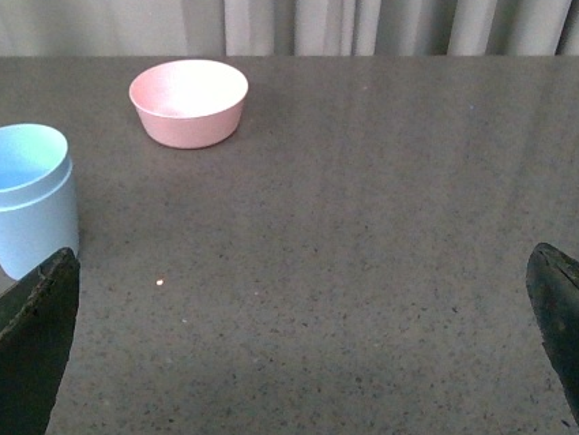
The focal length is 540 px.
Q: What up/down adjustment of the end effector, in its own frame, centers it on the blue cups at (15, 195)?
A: The gripper should go 135 millimeters down.
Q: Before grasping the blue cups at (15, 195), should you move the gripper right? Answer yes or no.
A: No.
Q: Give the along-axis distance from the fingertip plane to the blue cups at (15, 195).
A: The blue cups at (15, 195): 205 millimeters.
